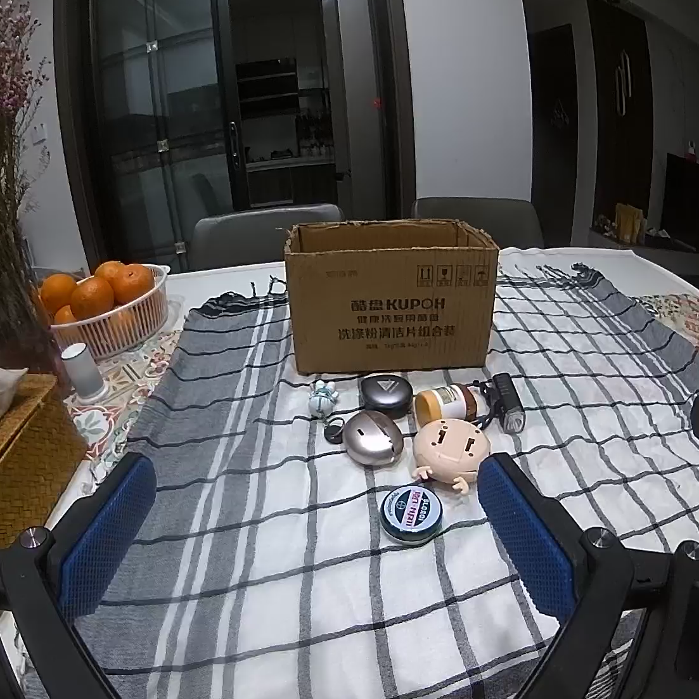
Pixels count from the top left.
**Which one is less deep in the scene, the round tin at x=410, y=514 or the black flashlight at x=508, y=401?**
Should be the round tin.

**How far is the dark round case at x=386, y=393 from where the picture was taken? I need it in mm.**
Somewhere near 385 mm.

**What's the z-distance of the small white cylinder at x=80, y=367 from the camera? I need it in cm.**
Around 42.6 cm.

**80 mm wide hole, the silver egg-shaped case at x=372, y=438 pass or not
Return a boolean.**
True

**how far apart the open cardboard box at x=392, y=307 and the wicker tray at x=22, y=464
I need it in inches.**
I get 15.8 in.

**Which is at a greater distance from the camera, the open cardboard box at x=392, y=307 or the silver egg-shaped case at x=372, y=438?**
The open cardboard box lies farther out.

